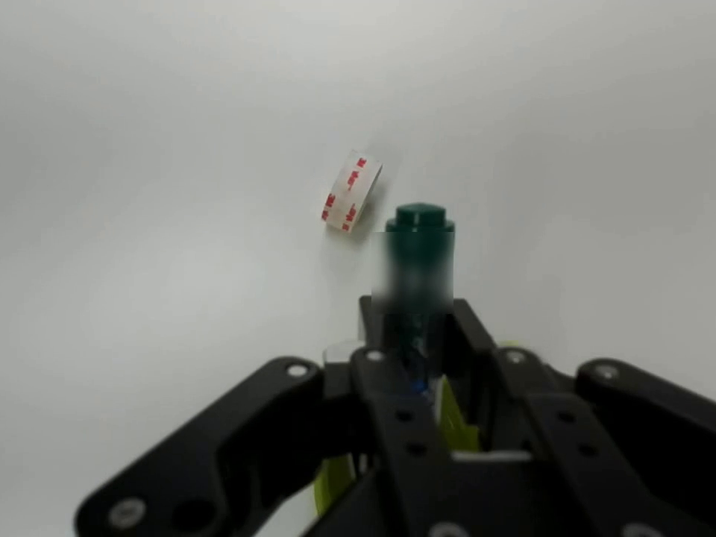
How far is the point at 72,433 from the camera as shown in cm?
29.5

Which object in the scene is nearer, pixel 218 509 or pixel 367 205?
pixel 218 509

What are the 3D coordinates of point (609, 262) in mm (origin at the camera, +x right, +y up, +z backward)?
(151, 3, -341)

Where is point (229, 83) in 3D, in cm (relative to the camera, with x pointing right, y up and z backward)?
(-8.0, 11.5, -33.5)

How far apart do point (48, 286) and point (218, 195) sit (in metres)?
0.111

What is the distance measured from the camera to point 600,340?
1.094 feet

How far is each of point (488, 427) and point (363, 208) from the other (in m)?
0.214

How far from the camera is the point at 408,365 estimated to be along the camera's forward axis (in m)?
0.159

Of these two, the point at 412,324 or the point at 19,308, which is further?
the point at 19,308

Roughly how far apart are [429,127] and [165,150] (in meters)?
0.163

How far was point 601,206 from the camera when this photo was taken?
34.7 cm

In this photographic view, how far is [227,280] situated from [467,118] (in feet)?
0.586

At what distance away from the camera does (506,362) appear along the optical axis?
0.128 meters

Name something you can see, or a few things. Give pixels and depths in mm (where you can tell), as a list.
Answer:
- cup [331, 486]
- marker [421, 247]: 155 mm

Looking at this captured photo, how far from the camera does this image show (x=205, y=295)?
314 mm

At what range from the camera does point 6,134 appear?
0.317 metres

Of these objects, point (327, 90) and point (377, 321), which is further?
point (327, 90)

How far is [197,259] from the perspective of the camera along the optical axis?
317mm
